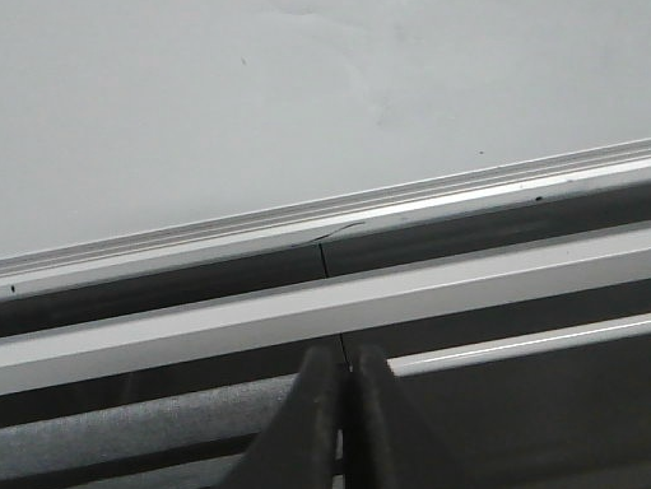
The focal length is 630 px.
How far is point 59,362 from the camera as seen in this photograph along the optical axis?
292mm

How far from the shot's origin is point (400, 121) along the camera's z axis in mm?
235

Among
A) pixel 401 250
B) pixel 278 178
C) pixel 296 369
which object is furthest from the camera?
pixel 296 369

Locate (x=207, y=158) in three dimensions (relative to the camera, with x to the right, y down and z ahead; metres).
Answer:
(-0.045, -0.033, 0.240)

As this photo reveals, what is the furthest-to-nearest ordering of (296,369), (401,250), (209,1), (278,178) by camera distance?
1. (296,369)
2. (401,250)
3. (278,178)
4. (209,1)

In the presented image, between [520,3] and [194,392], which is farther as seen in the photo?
[194,392]

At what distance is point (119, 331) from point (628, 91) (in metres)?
0.238

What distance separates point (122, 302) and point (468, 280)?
0.510 ft

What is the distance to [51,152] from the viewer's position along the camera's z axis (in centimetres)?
23.4

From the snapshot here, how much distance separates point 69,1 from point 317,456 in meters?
0.181

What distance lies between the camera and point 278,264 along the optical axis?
27.7cm

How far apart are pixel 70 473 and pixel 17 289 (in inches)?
5.07

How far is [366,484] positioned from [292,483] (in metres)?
0.014

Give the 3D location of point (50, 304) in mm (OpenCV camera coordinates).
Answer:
(-120, 26, 282)

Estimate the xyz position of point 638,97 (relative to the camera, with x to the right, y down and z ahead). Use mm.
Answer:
(120, -56, 236)

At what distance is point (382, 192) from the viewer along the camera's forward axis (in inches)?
10.03

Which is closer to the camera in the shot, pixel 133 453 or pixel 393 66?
pixel 393 66

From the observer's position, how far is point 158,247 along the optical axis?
10.34 inches

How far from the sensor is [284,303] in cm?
28.9

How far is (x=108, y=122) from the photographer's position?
0.748 ft

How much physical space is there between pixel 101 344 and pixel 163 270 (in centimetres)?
5.2

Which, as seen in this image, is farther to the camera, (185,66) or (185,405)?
(185,405)

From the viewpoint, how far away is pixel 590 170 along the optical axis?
25.1cm
